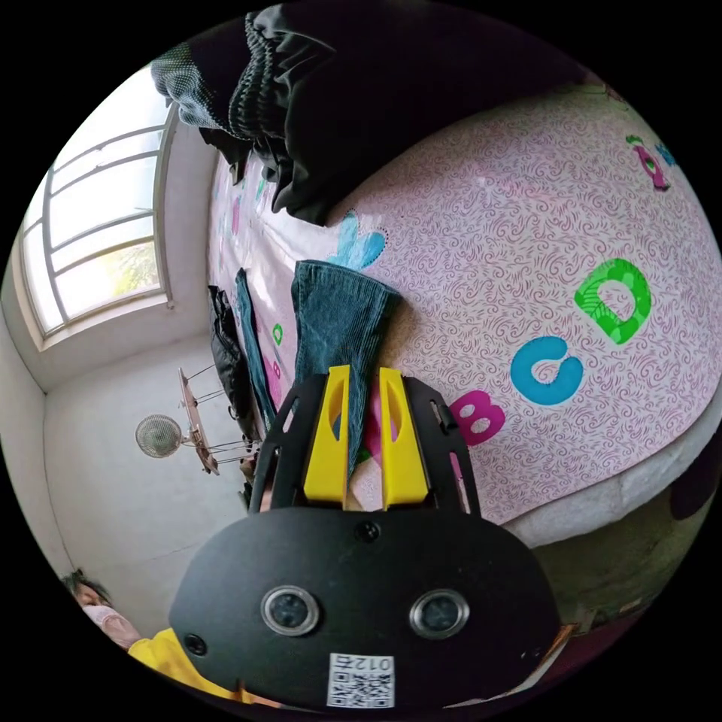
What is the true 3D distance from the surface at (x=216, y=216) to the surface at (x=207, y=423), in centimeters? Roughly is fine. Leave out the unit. 174
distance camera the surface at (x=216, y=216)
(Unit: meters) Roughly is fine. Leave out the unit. 0.94
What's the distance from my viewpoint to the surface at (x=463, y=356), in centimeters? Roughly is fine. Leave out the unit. 16
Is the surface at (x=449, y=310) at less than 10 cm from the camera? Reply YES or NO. NO
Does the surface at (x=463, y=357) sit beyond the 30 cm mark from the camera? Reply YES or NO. NO
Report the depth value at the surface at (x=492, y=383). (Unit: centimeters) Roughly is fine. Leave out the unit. 14
